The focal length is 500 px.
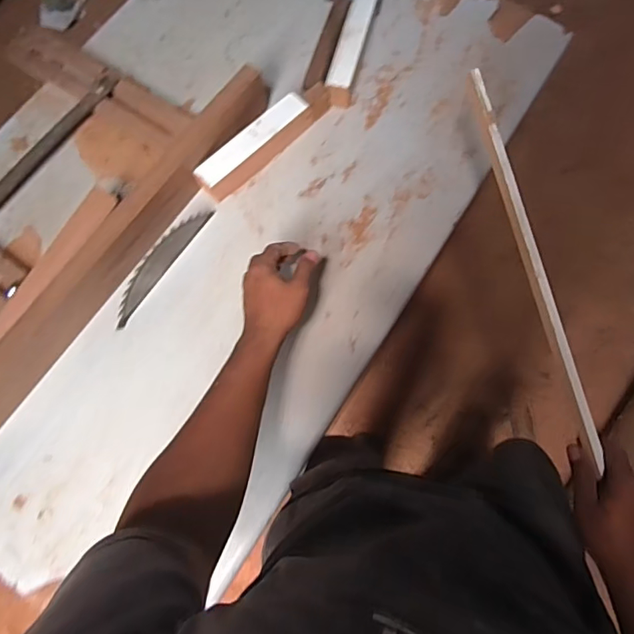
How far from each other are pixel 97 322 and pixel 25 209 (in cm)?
24.1

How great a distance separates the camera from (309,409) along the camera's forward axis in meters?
0.709

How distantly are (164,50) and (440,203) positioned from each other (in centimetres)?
56.6

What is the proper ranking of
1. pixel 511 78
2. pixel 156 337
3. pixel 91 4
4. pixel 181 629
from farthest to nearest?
1. pixel 91 4
2. pixel 511 78
3. pixel 156 337
4. pixel 181 629

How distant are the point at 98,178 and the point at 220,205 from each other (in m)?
0.204

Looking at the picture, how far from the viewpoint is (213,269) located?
771mm

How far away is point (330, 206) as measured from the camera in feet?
2.618

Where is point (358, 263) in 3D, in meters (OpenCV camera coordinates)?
(0.065, -0.084, 0.768)

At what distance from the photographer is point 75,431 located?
712mm

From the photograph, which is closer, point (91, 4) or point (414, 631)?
point (414, 631)

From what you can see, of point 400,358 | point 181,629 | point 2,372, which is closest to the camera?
point 181,629

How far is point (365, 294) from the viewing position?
0.751 meters

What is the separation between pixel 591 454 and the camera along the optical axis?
557 mm

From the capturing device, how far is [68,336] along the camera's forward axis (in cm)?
72.5

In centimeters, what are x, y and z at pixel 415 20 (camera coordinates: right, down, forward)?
(18.1, -54.4, 87.2)

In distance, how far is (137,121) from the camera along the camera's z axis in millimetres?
828

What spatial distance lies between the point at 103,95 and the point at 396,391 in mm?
1016

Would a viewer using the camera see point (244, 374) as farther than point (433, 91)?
No

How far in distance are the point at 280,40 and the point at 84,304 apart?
0.578 m

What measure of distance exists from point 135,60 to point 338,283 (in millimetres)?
552

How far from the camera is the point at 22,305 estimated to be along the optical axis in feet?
2.309

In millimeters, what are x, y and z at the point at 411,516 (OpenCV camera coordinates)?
(79, 164, 422)

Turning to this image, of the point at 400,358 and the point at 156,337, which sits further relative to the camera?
the point at 400,358
